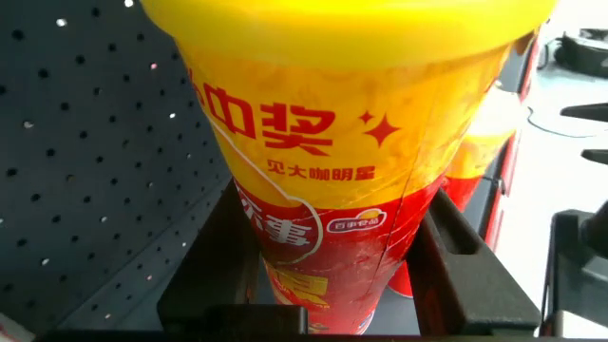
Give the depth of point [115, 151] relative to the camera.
0.26 metres

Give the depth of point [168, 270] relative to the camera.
0.36 metres

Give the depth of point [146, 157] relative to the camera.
0.29 metres

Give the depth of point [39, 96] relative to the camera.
0.20 metres

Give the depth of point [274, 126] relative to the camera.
0.05 metres

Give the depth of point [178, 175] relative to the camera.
0.33 metres

